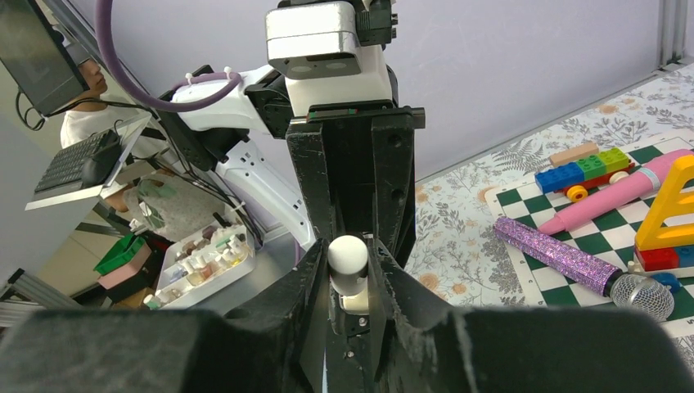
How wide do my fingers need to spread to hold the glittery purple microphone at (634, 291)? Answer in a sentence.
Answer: To fit around the glittery purple microphone at (634, 291), the fingers should spread 3.9 cm.
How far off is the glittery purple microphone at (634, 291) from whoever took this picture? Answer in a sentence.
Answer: The range from the camera to the glittery purple microphone at (634, 291) is 39.7 cm.
